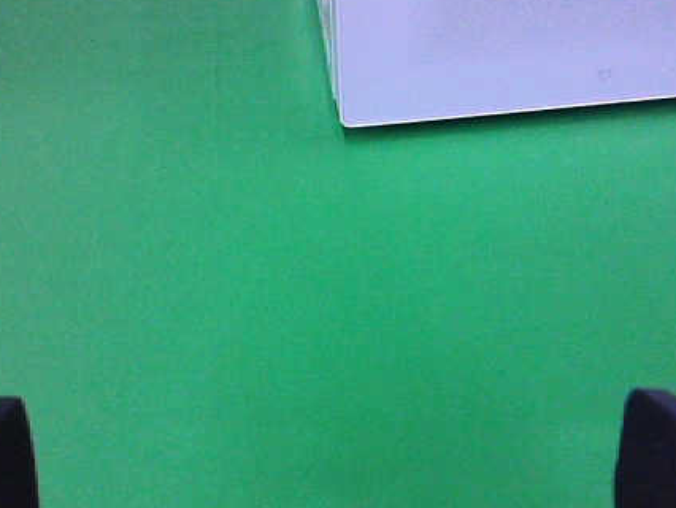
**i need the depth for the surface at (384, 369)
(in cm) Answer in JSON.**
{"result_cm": 42.0}

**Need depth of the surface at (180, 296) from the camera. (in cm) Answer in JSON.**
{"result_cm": 45.8}

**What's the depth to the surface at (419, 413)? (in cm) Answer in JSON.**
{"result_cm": 40.1}

